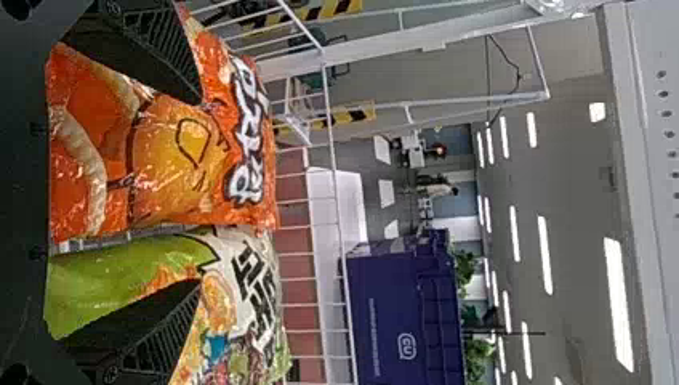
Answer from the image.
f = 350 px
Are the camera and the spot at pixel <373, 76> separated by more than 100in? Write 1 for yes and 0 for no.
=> 0
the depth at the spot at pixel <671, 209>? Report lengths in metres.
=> 0.270m
